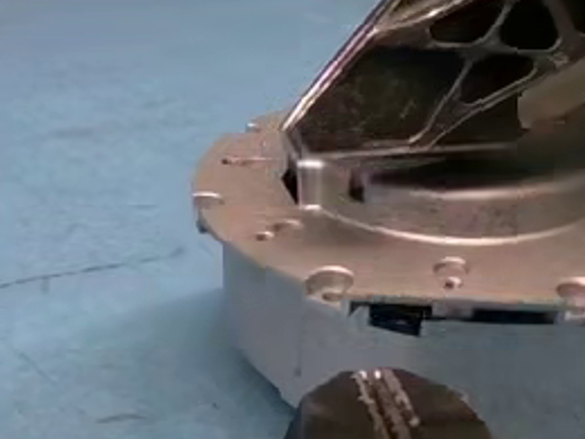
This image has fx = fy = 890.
[INFO] range to pixel (x=565, y=395): 14.1 cm.
[INFO] range to pixel (x=217, y=52): 37.6 cm.
[INFO] range to pixel (x=66, y=300): 20.1 cm.
[INFO] range to pixel (x=181, y=100): 32.4 cm.
